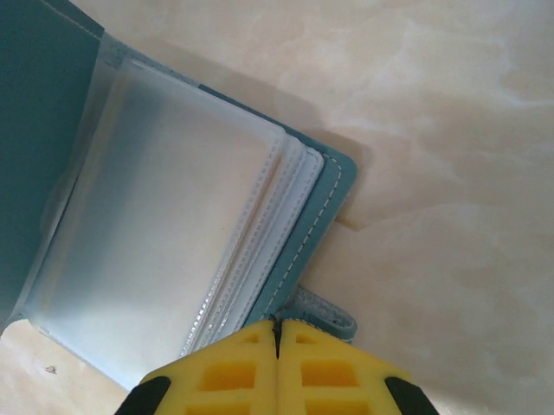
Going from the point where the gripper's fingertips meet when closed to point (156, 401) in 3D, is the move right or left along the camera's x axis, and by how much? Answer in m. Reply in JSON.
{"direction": "left", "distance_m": 0.021}

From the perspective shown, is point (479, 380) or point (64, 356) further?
point (64, 356)

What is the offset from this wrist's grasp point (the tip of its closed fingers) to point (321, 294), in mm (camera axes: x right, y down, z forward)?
(13, -10, 11)

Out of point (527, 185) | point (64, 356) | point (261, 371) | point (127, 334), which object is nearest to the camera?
point (261, 371)

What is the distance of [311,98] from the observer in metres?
0.10

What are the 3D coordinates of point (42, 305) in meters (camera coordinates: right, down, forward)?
(-0.079, 0.032, 0.114)

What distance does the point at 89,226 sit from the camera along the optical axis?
0.11 m

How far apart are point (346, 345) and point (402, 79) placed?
0.07m

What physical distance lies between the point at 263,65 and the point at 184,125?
0.101ft

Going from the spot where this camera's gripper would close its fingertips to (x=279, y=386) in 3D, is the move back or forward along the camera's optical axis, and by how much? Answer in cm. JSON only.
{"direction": "back", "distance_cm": 3.3}

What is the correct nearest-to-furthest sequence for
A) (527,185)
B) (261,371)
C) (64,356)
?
(261,371) → (527,185) → (64,356)

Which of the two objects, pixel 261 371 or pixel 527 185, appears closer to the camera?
pixel 261 371

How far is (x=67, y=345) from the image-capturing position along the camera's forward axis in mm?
114

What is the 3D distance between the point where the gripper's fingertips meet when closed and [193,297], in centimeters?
3.1

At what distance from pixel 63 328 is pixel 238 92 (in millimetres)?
98

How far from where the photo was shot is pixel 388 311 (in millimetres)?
99

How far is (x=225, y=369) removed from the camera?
7.0 centimetres

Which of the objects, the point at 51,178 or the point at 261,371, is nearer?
the point at 261,371

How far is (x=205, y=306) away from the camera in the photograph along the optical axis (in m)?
0.11

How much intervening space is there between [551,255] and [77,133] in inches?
5.43

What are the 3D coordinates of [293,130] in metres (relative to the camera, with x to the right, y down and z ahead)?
(0.005, -0.025, 0.104)

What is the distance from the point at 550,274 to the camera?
87 mm

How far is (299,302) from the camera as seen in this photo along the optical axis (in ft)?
0.34

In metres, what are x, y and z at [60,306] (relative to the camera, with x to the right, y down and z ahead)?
(-0.073, 0.032, 0.113)

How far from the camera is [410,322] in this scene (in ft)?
0.32

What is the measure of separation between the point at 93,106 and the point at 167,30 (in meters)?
0.04

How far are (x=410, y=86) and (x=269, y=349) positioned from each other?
0.08 metres
